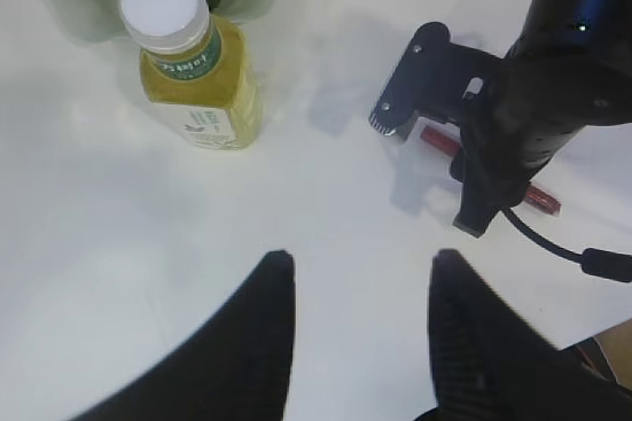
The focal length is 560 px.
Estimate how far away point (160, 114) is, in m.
0.471
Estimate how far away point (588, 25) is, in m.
0.247
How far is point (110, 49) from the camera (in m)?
0.480
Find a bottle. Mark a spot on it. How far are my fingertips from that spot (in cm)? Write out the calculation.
Where the fingertips would meet: pixel (363, 288), depth: about 12.0 cm
Bottle: pixel (197, 82), depth: about 33.0 cm
Forward = object depth - fingertip depth = 33.0 - 12.0 = 21.0 cm
Right of the fingertips: about -9.3 cm
Down from the fingertips: about -6.6 cm
Distance = sqrt(forward^2 + right^2 + down^2) = sqrt(21.0^2 + (-9.3)^2 + (-6.6)^2) = 23.9 cm
